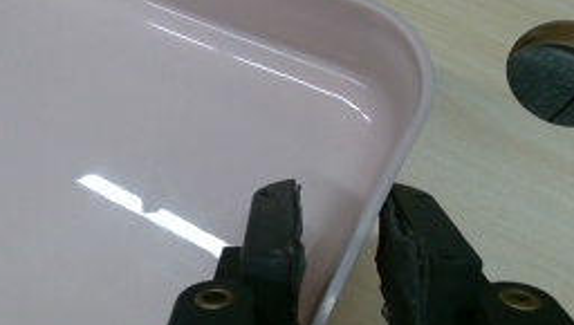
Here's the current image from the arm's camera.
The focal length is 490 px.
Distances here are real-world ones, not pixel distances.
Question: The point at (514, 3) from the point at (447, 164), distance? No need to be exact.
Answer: 8 cm

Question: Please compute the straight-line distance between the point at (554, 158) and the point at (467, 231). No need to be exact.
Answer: 5 cm

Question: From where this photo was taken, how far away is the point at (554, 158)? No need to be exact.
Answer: 19 cm

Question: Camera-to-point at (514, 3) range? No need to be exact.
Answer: 22 cm

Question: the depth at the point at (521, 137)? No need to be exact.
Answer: 20 cm

